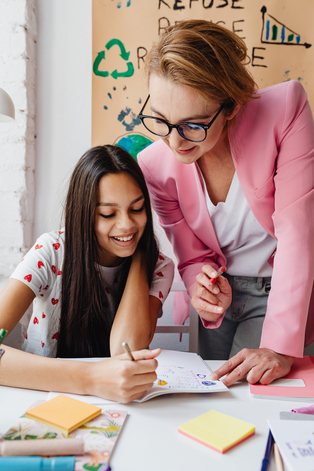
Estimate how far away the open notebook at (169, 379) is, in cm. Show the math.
Endpoints: (83, 400), (221, 381)
Physical size ≈ 28.9 cm
Size in the image = √((221 - 83)² + (400 - 381)²) = 139 px
Focal length ≈ 370 px
Distance from the camera = focal length · physical size / size in the image = 370 · 28.9 / 139 = 76.9 cm
